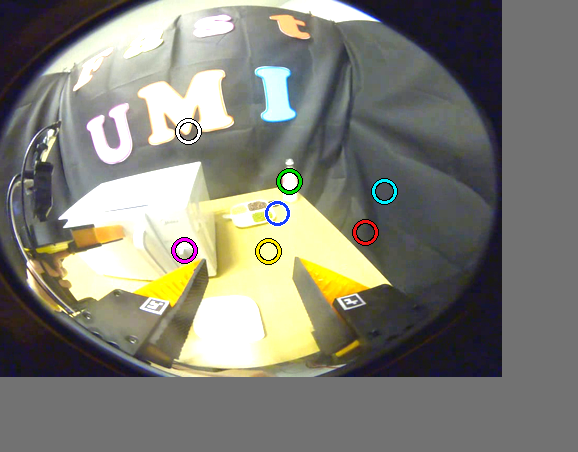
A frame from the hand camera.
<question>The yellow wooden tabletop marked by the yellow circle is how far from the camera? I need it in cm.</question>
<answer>43.8 centimeters</answer>
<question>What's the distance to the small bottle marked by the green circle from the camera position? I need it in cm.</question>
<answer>62.4 centimeters</answer>
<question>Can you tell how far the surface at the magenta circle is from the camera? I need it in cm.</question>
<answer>29.2 centimeters</answer>
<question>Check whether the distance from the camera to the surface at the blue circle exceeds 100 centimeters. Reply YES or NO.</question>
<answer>NO</answer>
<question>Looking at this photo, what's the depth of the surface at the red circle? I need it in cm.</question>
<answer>74.9 centimeters</answer>
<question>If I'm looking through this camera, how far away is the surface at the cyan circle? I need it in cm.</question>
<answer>58.5 centimeters</answer>
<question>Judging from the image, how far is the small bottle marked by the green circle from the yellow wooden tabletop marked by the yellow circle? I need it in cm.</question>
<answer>31.1 centimeters</answer>
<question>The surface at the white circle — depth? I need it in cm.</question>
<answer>60.1 centimeters</answer>
